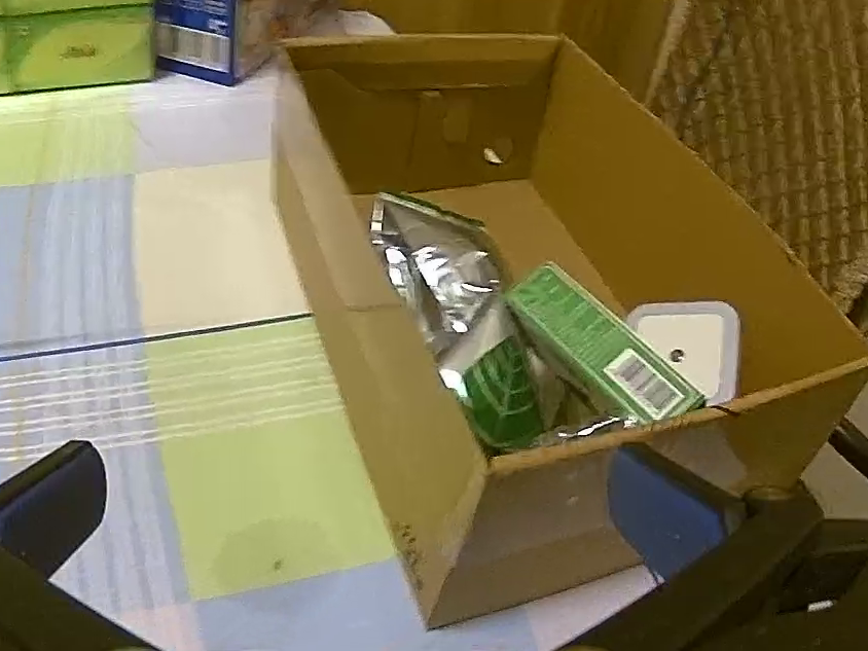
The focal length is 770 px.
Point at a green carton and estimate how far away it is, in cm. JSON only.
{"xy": [601, 339], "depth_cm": 33.7}
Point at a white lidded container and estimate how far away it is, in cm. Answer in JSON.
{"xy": [683, 339], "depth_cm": 37.1}
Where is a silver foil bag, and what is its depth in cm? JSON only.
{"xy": [436, 267], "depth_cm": 39.6}
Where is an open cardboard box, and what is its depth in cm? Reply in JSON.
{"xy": [539, 514], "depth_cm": 26.5}
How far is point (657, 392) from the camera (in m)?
0.31
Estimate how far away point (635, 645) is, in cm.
6.3
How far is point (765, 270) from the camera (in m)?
0.36
